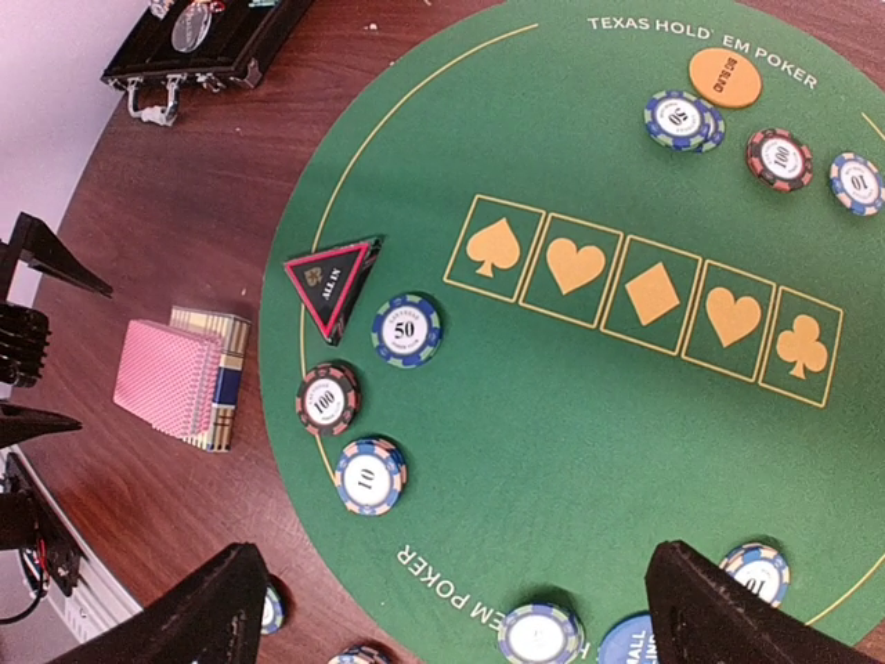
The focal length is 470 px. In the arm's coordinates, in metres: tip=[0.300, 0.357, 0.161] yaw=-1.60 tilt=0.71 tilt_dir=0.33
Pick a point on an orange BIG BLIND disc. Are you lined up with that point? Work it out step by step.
Orange BIG BLIND disc: pixel (726, 79)
Spot straight below the gripper: (540, 498)
Gap right in the image ~ 0.143 m
Gap up in the image ~ 0.236 m
Image right, in the arm's axes = (cos(yaw), sin(yaw)) = (cos(-1.60), sin(-1.60)) = (-0.029, -1.000)
Image up, in the arm's axes = (-sin(yaw), cos(yaw)) = (1.000, -0.029)
Move = gap right * image right + gap up * image up = 0.143 * (-0.029, -1.000) + 0.236 * (1.000, -0.029) = (0.232, -0.150) m
New position = tip + move = (0.300, 0.357) + (0.232, -0.150) = (0.532, 0.207) m
Distance to move = sqrt(0.232**2 + (-0.150)**2) = 0.276 m
Lined up (within 0.02 m)? 0.276 >= 0.02, so no
